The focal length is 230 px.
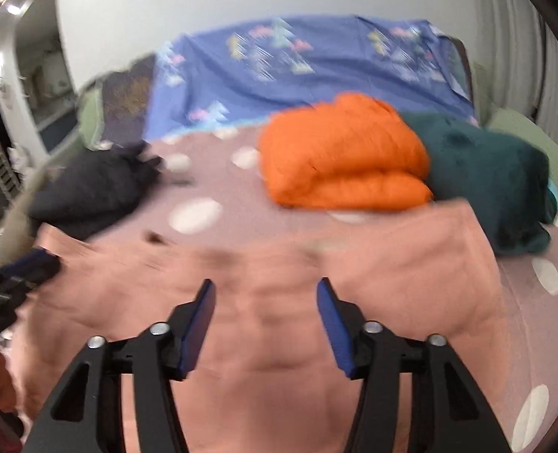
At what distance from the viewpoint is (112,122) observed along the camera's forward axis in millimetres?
946

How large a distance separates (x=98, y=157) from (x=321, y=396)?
52.5 cm

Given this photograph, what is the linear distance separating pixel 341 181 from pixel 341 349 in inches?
8.84

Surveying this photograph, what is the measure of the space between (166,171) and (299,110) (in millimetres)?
387

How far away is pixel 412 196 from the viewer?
250mm

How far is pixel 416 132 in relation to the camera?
0.28 m

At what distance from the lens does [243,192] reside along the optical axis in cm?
34.3

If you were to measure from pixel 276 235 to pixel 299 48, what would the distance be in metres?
0.88

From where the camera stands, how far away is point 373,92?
75.6 cm

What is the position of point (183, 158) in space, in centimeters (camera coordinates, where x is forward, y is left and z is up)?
(61.2, 27.6, 19.8)

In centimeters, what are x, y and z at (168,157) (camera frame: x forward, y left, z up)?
(62.1, 33.1, 20.8)

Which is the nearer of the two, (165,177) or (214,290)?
(214,290)

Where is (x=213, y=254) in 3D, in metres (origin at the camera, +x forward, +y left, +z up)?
(0.180, 0.052, -0.022)

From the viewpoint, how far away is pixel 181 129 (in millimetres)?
810

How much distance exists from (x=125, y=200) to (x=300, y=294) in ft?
1.06

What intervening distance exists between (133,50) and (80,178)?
3.848 ft

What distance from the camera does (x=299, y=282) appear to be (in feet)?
0.50

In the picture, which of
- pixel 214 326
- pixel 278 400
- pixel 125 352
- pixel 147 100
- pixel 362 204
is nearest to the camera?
pixel 125 352

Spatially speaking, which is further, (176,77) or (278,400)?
(176,77)

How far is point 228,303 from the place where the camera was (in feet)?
0.50

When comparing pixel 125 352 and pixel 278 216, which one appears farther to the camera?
pixel 278 216

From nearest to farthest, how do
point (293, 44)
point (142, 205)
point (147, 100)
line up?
point (142, 205)
point (293, 44)
point (147, 100)

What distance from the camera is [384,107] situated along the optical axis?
12.16 inches
